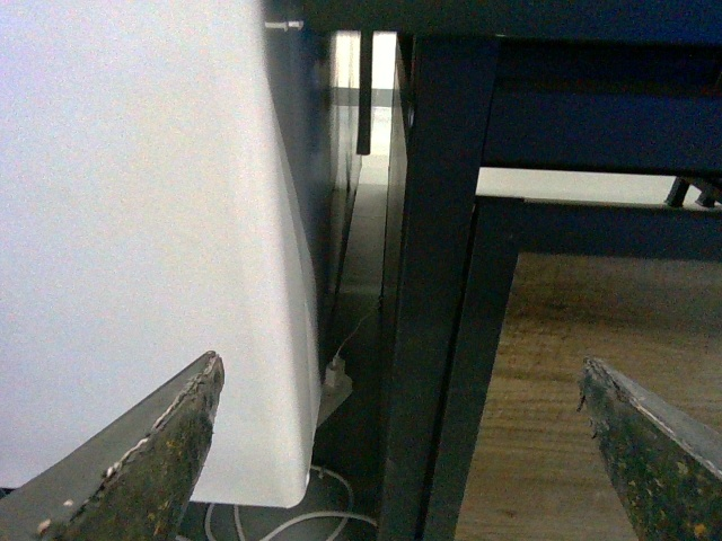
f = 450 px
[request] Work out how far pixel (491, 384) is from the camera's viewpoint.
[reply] 35.7 cm
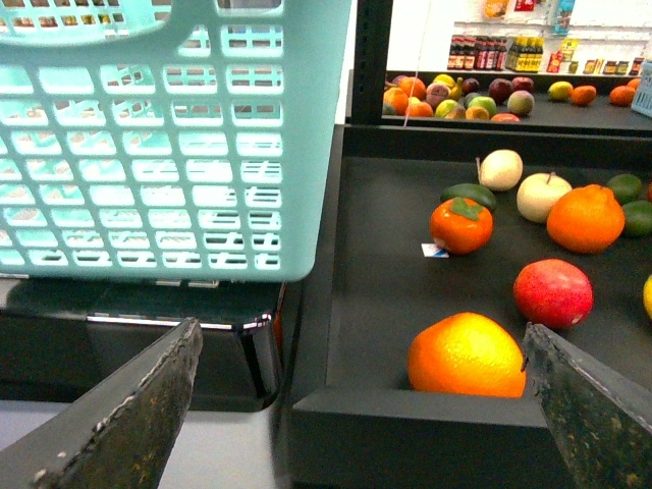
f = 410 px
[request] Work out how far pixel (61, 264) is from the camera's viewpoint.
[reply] 23.8 cm
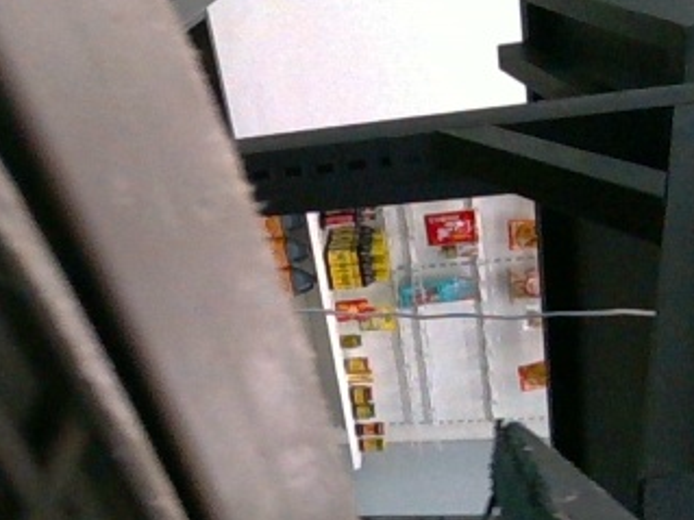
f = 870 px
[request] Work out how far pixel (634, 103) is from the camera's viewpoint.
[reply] 62.8 cm
